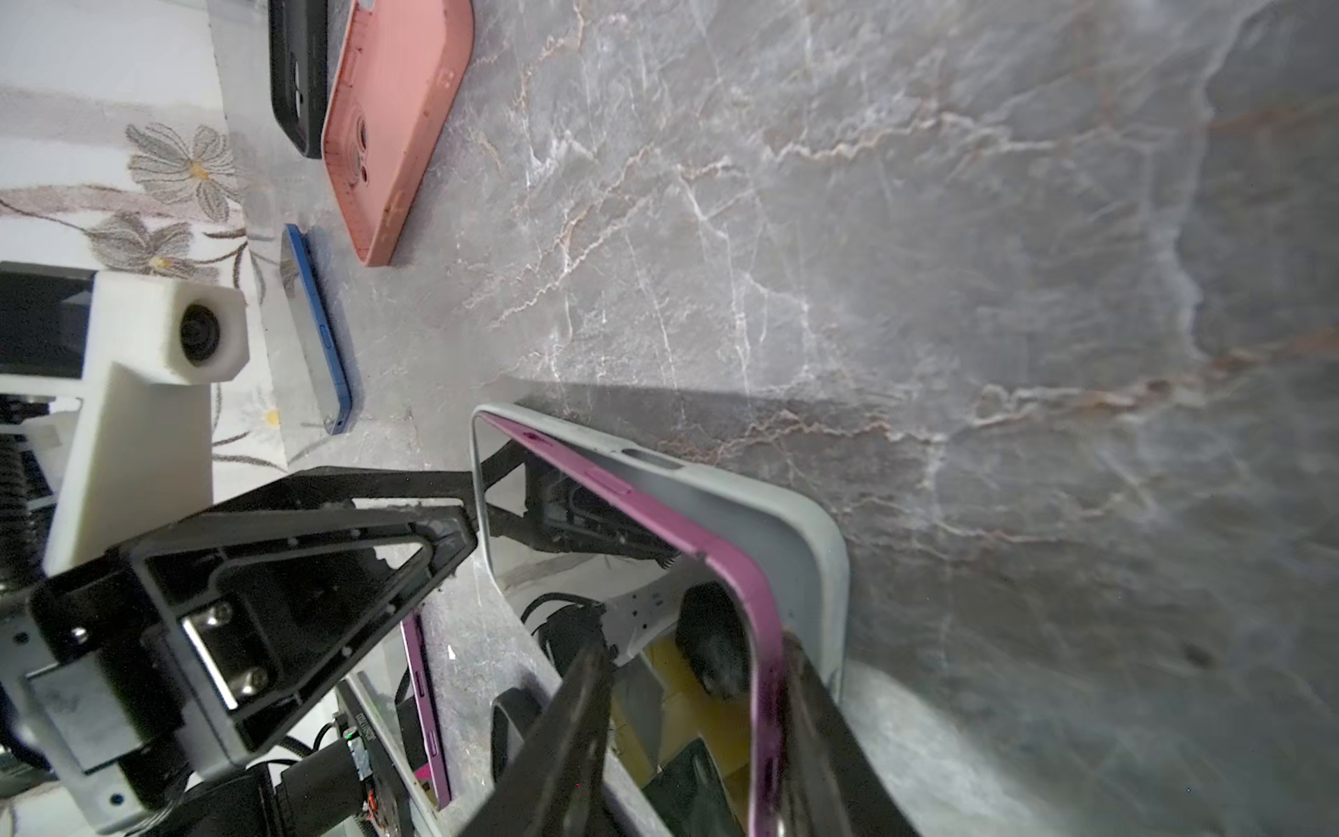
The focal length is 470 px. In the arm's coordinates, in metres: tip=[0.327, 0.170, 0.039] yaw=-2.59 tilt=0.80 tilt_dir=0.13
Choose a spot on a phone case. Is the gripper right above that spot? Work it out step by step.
Phone case: pixel (775, 529)
Going straight down, the gripper lands at: (762, 607)
Offset right in the picture ≈ 0.007 m
Offset up in the picture ≈ 0.024 m
Picture right, in the arm's axes = (cos(yaw), sin(yaw)) = (cos(-2.59), sin(-2.59)) = (-0.852, -0.524)
Picture up, in the arm's axes = (-sin(yaw), cos(yaw)) = (0.524, -0.852)
Move = offset right × picture right + offset up × picture up = 0.007 × (-0.852, -0.524) + 0.024 × (0.524, -0.852) = (0.007, -0.024) m
Target = tip + move = (0.327, 0.170) + (0.007, -0.024) = (0.334, 0.146) m
Distance to move = √(0.007² + (-0.024)²) = 0.025 m
Lined up (within 0.02 m)? 0.025 ≥ 0.02, so no
